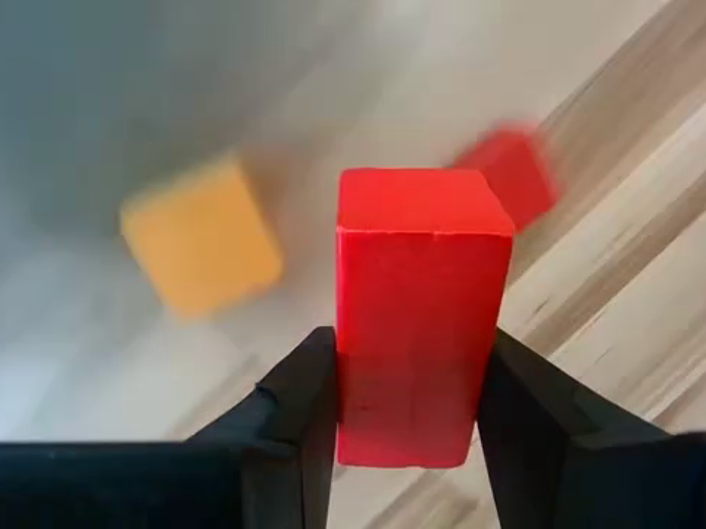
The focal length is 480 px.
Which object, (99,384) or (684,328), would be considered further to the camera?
(684,328)

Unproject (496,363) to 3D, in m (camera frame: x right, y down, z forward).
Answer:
(0.026, 0.018, 0.086)

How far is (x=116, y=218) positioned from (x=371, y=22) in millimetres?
89

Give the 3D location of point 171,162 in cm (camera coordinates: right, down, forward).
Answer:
(-5.0, -2.8, 13.2)

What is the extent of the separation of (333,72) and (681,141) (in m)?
0.140

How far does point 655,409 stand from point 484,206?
217 millimetres

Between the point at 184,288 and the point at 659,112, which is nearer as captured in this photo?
the point at 184,288

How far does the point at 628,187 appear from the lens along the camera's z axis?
0.181m

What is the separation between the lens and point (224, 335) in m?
0.155

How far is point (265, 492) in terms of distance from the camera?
0.151 feet

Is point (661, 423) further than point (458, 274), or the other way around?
point (661, 423)

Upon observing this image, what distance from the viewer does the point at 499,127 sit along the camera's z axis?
15.6 centimetres

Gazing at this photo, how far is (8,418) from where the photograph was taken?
0.471ft

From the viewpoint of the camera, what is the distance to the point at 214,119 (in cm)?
13.1

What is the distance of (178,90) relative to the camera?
12.6 centimetres

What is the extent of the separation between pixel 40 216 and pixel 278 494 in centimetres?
11.3

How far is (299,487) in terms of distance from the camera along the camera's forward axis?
0.207 feet

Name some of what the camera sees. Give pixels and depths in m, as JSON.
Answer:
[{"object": "red bar block", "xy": [419, 318], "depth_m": 0.084}, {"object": "orange cube", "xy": [202, 234], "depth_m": 0.112}]
